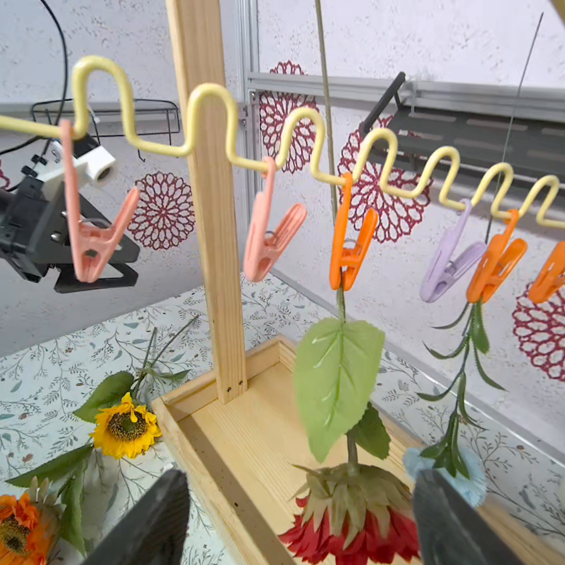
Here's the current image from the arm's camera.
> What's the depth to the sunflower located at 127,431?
47.3 cm
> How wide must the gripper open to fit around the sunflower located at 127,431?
8.0 cm
